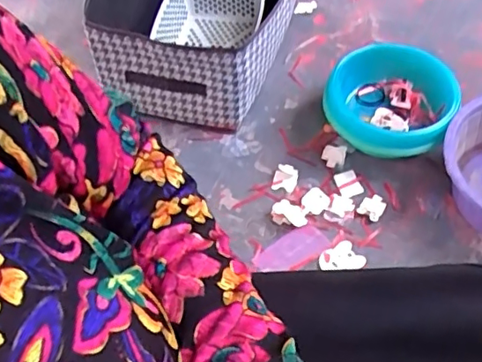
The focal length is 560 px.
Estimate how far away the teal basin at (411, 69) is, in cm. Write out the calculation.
Opposite edges: (322, 100), (461, 100)
True size ≈ 25.1 cm
Size in pixels = 461 - 322 = 139 px
Distance = focal length · true size / size in pixels = 560 · 25.1 / 139 = 101.1 cm
